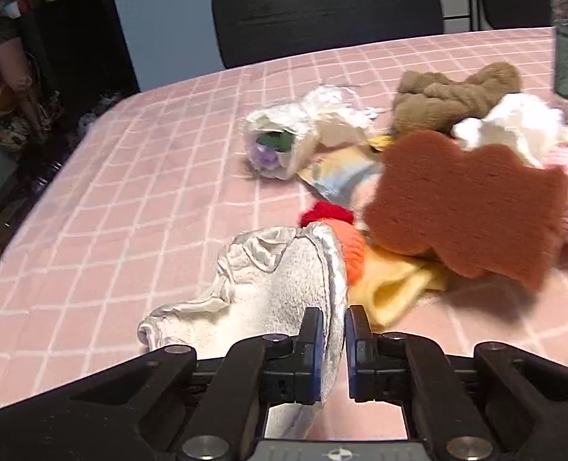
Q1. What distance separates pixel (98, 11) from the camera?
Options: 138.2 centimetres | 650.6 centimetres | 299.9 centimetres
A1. 299.9 centimetres

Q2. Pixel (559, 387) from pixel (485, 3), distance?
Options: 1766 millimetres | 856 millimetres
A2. 856 millimetres

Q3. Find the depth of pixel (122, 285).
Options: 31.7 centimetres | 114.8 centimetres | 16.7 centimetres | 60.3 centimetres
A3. 31.7 centimetres

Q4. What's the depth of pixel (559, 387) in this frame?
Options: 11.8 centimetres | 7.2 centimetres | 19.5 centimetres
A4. 7.2 centimetres

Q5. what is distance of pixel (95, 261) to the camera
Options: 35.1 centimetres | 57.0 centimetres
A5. 35.1 centimetres

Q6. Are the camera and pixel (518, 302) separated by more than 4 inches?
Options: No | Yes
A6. Yes

